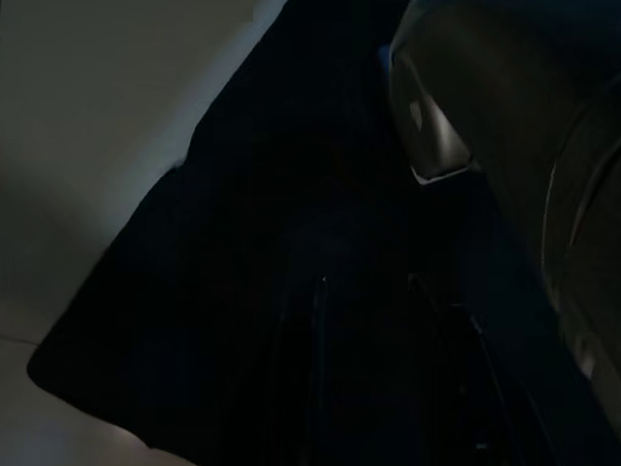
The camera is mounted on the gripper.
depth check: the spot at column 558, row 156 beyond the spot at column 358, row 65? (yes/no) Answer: no
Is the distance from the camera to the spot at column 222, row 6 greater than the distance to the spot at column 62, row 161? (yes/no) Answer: no
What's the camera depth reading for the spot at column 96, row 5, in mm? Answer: 488 millimetres
